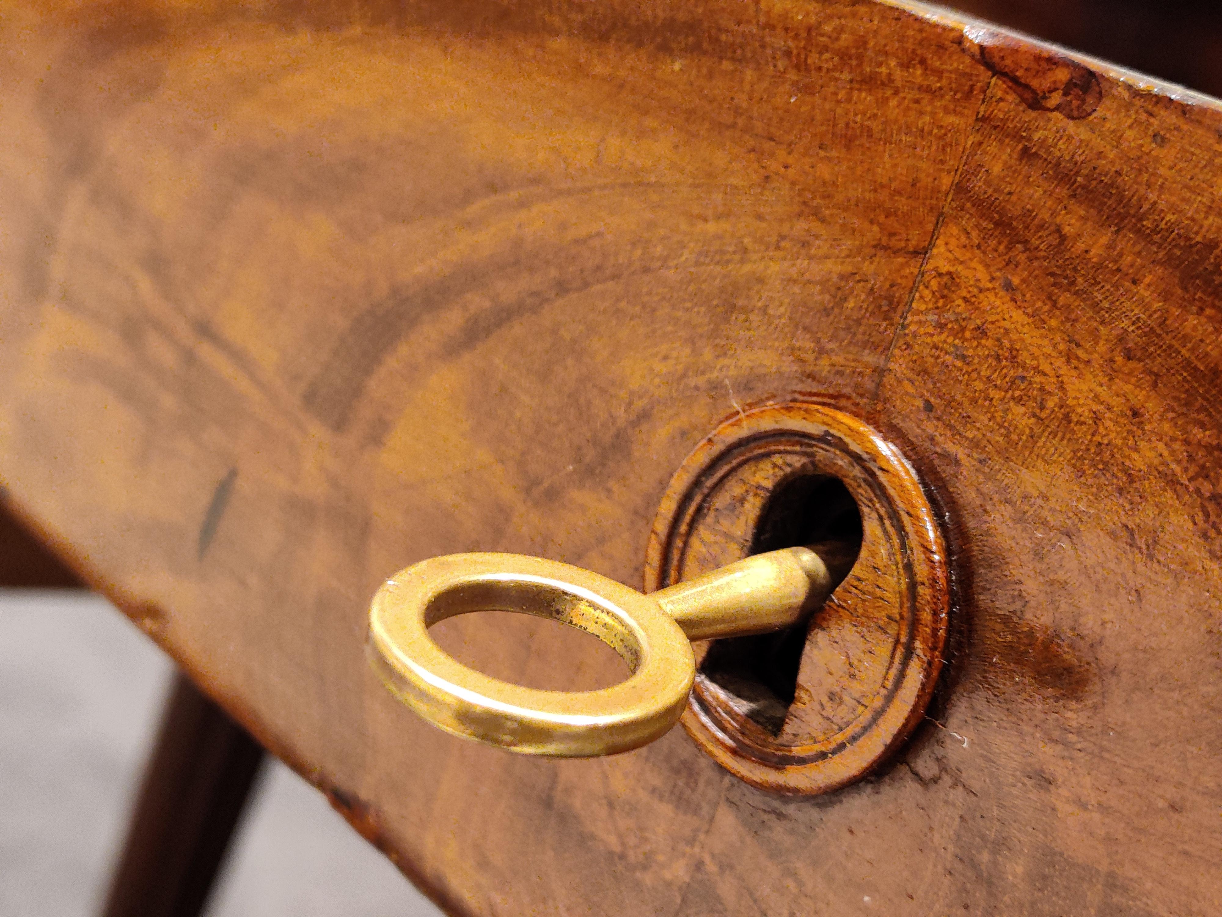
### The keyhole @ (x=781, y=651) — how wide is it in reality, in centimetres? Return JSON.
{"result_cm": 0.8}

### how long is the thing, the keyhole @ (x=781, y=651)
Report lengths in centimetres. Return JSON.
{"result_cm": 2.1}

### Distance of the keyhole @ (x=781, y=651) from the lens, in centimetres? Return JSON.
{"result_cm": 16.5}

